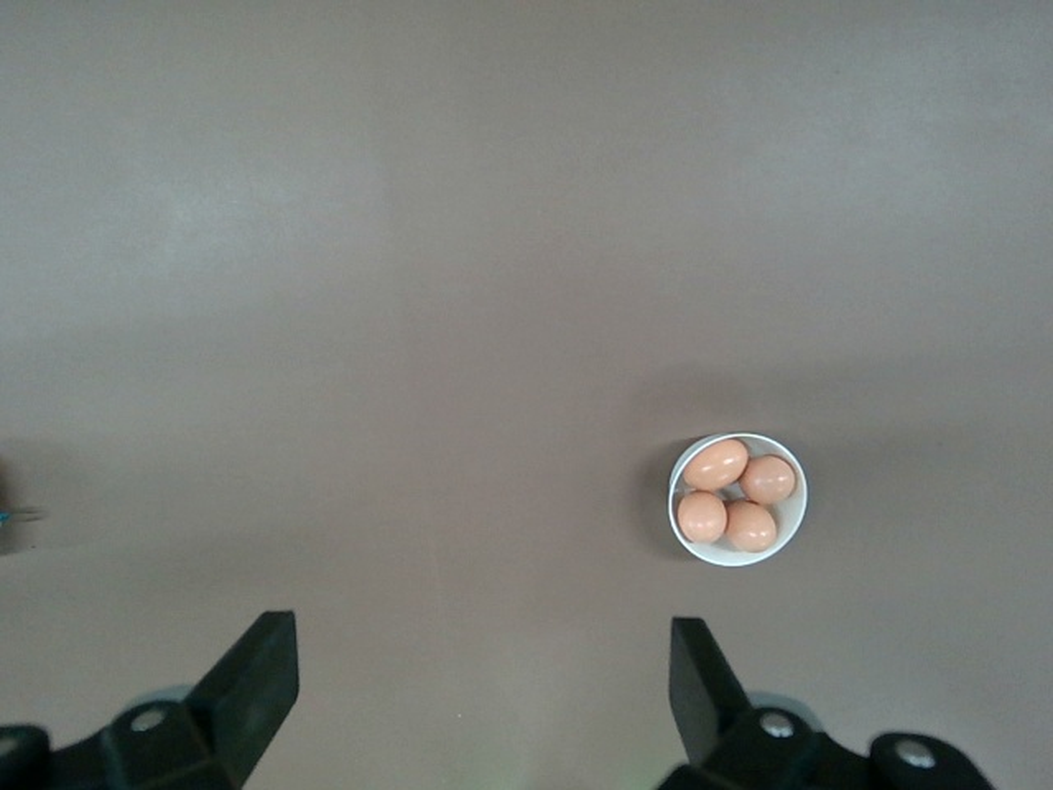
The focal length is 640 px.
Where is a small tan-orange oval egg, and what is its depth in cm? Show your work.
Position in the image: (718, 464)
Edges: (687, 481), (747, 451)
Span in pixels = √((747 - 687)² + (481 - 451)²) = 67 px
Actual span ≈ 5.8 cm
Distance from the camera = focal length · actual span / span in pixels = 640 · 5.8 / 67 = 55.4 cm
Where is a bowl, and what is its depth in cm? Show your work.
Position in the image: (787, 511)
Edges: (668, 499), (807, 499)
Span in pixels = 807 - 668 = 139 px
Actual span ≈ 11.7 cm
Distance from the camera = focal length · actual span / span in pixels = 640 · 11.7 / 139 = 53.9 cm
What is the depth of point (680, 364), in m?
0.557
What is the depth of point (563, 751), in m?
0.633
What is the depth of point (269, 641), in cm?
13.3
